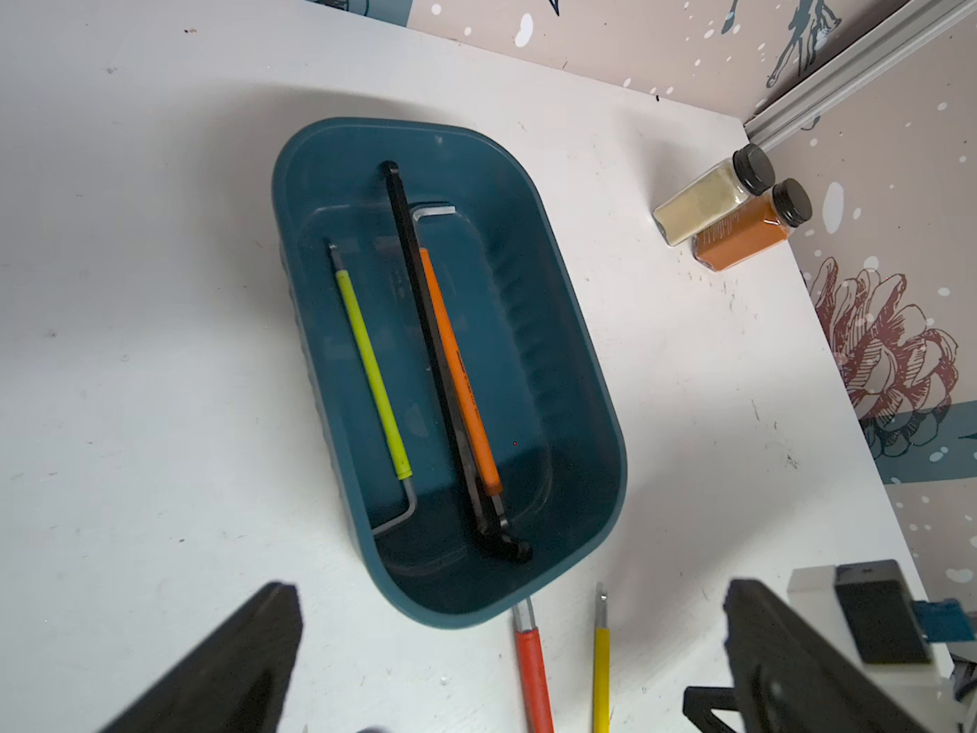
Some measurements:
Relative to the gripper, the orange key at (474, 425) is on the left.
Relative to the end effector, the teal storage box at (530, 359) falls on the right.
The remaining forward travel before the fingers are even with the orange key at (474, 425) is 16.9 cm.
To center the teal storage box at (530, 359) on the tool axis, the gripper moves 1.1 cm to the right and 7.6 cm down.
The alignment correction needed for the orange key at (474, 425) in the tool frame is 2.5 cm to the left and 8.8 cm down.
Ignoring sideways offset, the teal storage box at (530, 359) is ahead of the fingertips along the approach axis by 22.5 cm.
